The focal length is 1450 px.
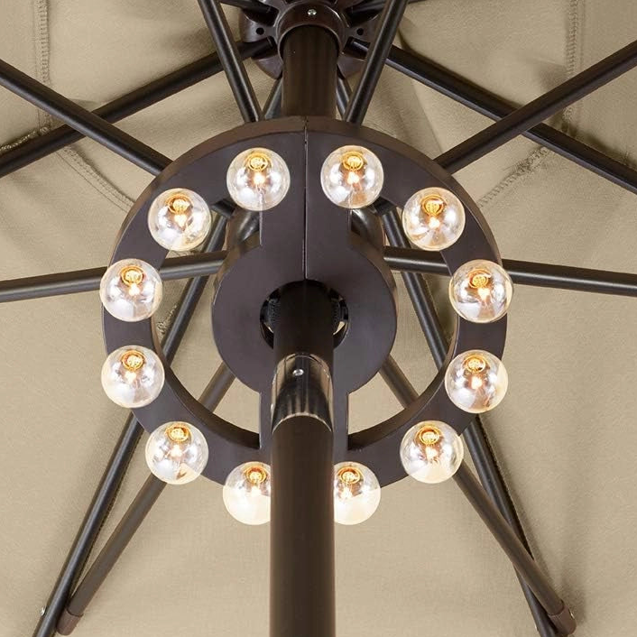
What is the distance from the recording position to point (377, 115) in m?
4.61

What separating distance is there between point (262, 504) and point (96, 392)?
1.44 metres

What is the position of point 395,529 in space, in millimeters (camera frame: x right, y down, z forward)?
(257, 702, 4865)

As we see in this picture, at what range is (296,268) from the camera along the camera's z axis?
3.30 metres

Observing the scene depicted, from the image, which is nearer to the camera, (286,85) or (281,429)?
(281,429)

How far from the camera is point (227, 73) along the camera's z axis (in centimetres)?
361

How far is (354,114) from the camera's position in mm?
3477

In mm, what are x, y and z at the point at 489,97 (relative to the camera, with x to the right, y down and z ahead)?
(523, -675, 4445)

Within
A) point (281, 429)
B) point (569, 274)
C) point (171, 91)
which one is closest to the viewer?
point (281, 429)

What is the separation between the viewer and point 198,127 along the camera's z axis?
15.1 feet

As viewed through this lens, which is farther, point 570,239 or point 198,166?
point 570,239

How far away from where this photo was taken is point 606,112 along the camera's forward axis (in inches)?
173

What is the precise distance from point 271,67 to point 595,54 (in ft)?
3.26

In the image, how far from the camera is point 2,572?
4753 millimetres

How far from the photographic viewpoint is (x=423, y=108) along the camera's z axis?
14.9 feet

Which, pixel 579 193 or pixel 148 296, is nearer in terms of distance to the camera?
pixel 148 296

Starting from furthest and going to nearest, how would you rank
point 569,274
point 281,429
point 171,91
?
point 171,91 → point 569,274 → point 281,429

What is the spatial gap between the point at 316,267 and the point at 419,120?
4.64 ft

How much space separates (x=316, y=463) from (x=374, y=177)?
2.18ft

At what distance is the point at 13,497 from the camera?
4.73 m

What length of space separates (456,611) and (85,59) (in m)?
2.16

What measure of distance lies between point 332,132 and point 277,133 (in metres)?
0.12

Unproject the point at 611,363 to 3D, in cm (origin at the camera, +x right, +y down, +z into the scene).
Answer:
(93, 14, 463)
